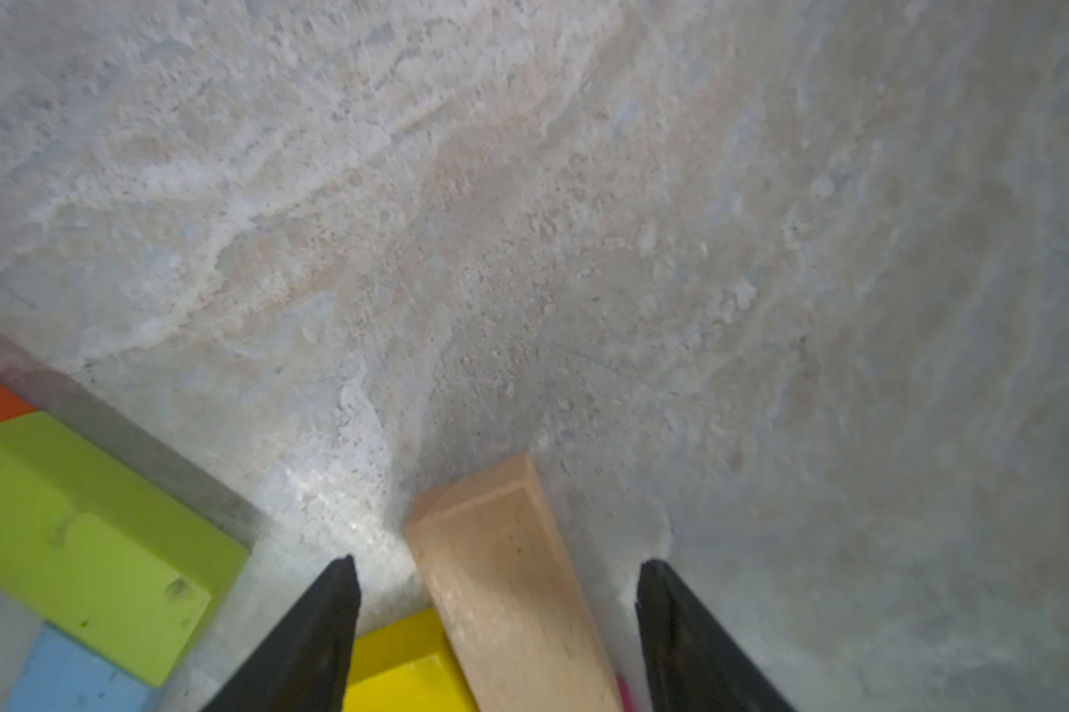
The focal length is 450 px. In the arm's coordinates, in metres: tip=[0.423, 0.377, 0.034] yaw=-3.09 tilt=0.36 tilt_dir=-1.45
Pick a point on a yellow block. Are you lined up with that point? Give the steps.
Yellow block: pixel (406, 680)
Where the gripper would land: (508, 576)
Offset right in the image ≈ -0.023 m
Offset up in the image ≈ -0.027 m
Image right, in the arm's axes = (cos(yaw), sin(yaw)) = (cos(-3.09), sin(-3.09)) = (-0.999, -0.052)
Image up, in the arm's axes = (-sin(yaw), cos(yaw)) = (0.052, -0.999)
Move = offset right × image right + offset up × image up = -0.023 × (-0.999, -0.052) + (-0.027) × (0.052, -0.999) = (0.022, 0.028) m
Goal = tip + move = (0.423, 0.377) + (0.022, 0.028) = (0.445, 0.405) m
Length of the move = √(0.022² + 0.028²) = 0.036 m
Lined up (within 0.02 m)? 0.036 ≥ 0.02, so no
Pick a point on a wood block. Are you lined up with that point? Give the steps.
Wood block: pixel (508, 588)
Where the gripper would land: (508, 576)
Offset right in the image ≈ 0.000 m
Offset up in the image ≈ -0.003 m
Image right, in the arm's axes = (cos(yaw), sin(yaw)) = (cos(-3.09), sin(-3.09)) = (-0.999, -0.052)
Image up, in the arm's axes = (-sin(yaw), cos(yaw)) = (0.052, -0.999)
Move = offset right × image right + offset up × image up = 0.000 × (-0.999, -0.052) + (-0.003) × (0.052, -0.999) = (0.000, 0.003) m
Goal = tip + move = (0.423, 0.377) + (0.000, 0.003) = (0.423, 0.380) m
Length of the move = √(0.000² + 0.003²) = 0.003 m
Lined up (within 0.02 m)? 0.003 < 0.02, so yes
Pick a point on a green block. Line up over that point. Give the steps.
Green block: pixel (76, 539)
Where the gripper would land: (508, 576)
Offset right in the image ≈ -0.098 m
Offset up in the image ≈ 0.004 m
Image right, in the arm's axes = (cos(yaw), sin(yaw)) = (cos(-3.09), sin(-3.09)) = (-0.999, -0.052)
Image up, in the arm's axes = (-sin(yaw), cos(yaw)) = (0.052, -0.999)
Move = offset right × image right + offset up × image up = -0.098 × (-0.999, -0.052) + 0.004 × (0.052, -0.999) = (0.098, 0.001) m
Goal = tip + move = (0.423, 0.377) + (0.098, 0.001) = (0.521, 0.378) m
Length of the move = √(0.098² + 0.001²) = 0.098 m
Lined up before moving (within 0.02 m)? 0.098 ≥ 0.02, so no
